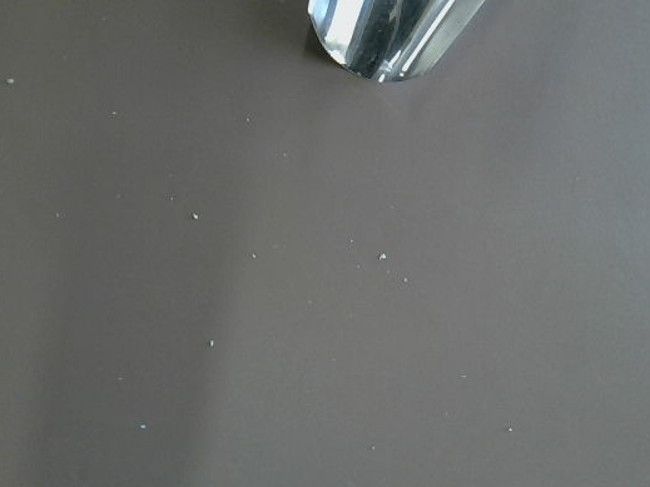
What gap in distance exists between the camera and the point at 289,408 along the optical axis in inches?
12.63

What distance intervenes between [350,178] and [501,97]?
0.300 feet

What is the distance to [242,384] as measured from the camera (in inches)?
12.57

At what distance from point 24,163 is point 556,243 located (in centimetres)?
28.6

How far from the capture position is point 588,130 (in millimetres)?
305

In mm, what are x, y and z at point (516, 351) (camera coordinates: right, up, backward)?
(105, -59, -319)

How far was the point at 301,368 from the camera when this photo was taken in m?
0.318

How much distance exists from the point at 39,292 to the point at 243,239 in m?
0.112

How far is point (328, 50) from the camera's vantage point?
0.289 meters

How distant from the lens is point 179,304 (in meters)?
0.314

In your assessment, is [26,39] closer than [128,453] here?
Yes

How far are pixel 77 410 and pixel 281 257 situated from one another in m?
0.138

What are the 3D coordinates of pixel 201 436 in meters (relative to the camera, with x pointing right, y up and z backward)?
(-0.068, -0.105, -0.322)

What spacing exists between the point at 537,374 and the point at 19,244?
288 mm

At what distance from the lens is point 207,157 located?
0.305 metres

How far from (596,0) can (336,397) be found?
0.254m

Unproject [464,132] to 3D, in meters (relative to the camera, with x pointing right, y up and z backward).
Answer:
(0.074, 0.059, -0.305)

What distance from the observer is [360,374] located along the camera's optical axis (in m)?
0.319

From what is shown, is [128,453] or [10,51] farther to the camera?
[128,453]

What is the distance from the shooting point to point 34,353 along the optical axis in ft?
1.037
